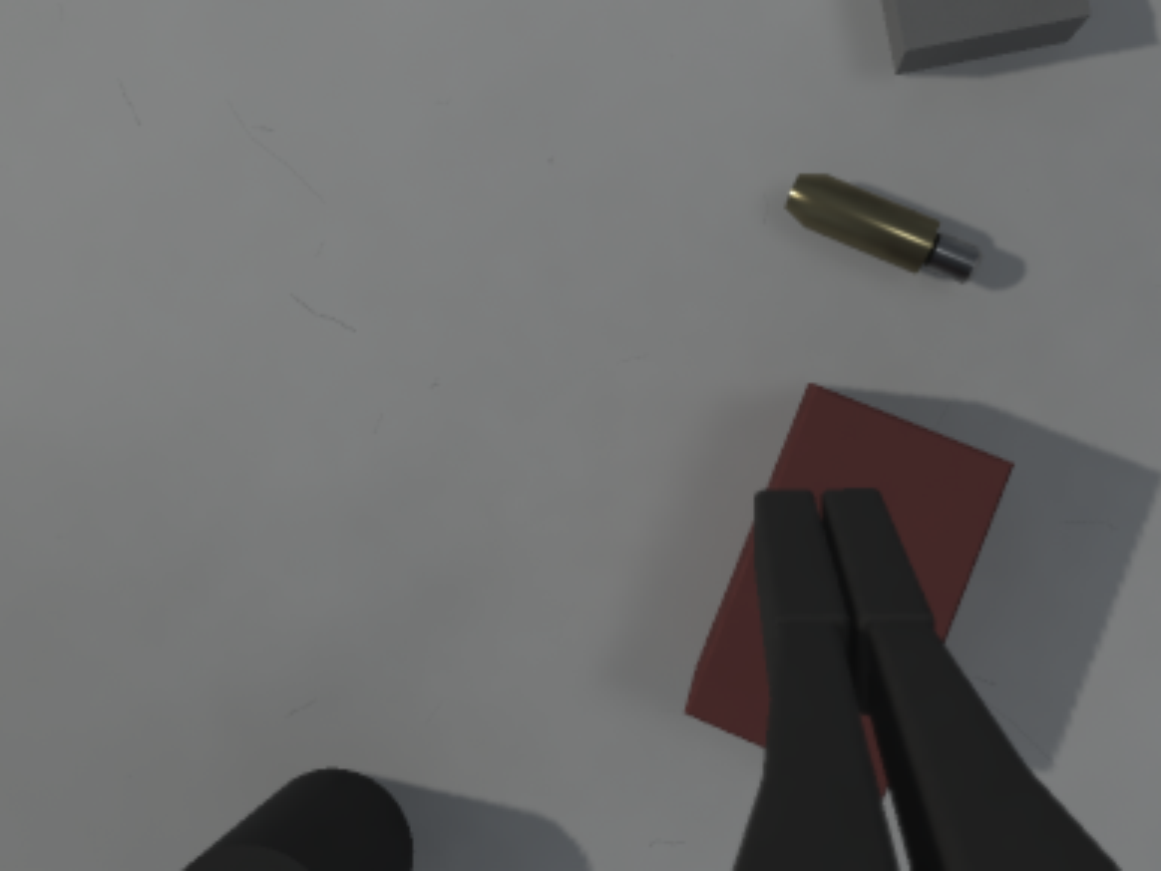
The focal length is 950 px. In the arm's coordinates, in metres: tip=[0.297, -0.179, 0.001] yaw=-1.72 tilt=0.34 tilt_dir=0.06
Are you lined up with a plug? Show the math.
Plug: at (881, 228)
Spot straight below the gripper: (796, 469)
Error right in the image ≈ 0.024 m
Error up in the image ≈ 0.060 m
Image right, in the arm's axes = (cos(yaw), sin(yaw)) = (cos(-1.72), sin(-1.72)) = (-0.149, -0.989)
Image up, in the arm's axes = (-sin(yaw), cos(yaw)) = (0.989, -0.149)
Move = error right × image right + error up × image up = 0.024 × (-0.149, -0.989) + 0.060 × (0.989, -0.149) = (0.056, -0.033) m
Goal = tip + move = (0.297, -0.179) + (0.056, -0.033) = (0.353, -0.212) m
Length of the move = √(0.056² + (-0.033)²) = 0.065 m
Lined up (within 0.02 m)? 0.065 ≥ 0.02, so no
